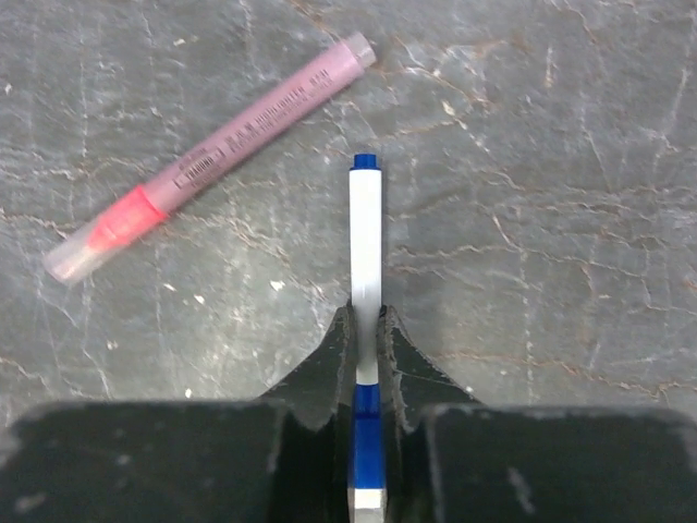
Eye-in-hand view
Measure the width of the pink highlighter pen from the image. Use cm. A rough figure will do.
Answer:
1 cm
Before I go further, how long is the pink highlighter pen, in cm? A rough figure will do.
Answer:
12 cm
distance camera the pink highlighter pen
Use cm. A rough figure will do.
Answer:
14 cm
